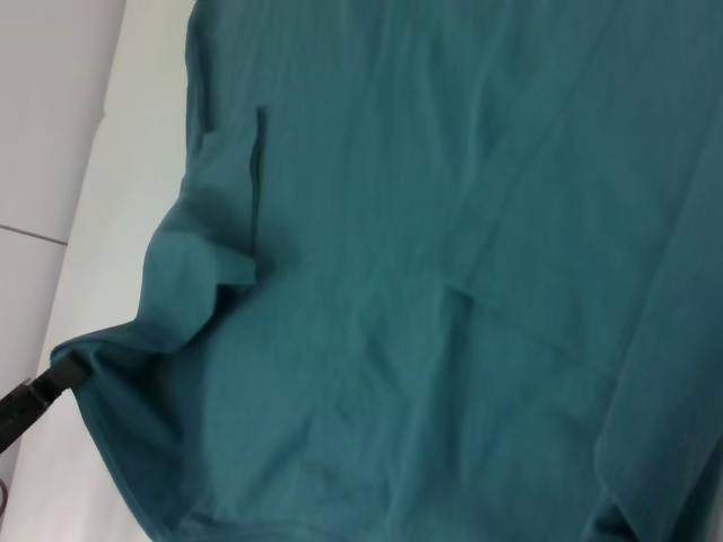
- Tell me if point column 407, row 73 is beyond 20 centimeters from the camera.
- yes
- What's the camera's distance to point column 533, row 487? Use a full sentence.
- Along the camera's viewing axis, point column 533, row 487 is 22.8 centimeters out.
- Nearer to camera: point column 348, row 33, or point column 280, row 447? Use a full sentence.
- Of the two, point column 348, row 33 and point column 280, row 447, the one nearest the camera is point column 280, row 447.
- Depth reading at point column 373, row 420? Use a full sentence.
- Measured from the camera, point column 373, row 420 is 29.7 centimeters away.
- I want to know how far point column 373, row 420 is from point column 280, row 447. Use a full sentence.
- Between point column 373, row 420 and point column 280, row 447, the distance is 7.2 centimeters.
- Along the viewing direction, how far away is point column 142, row 326? Use a full sentence.
- From the viewpoint of this photo, point column 142, row 326 is 45.0 centimeters away.
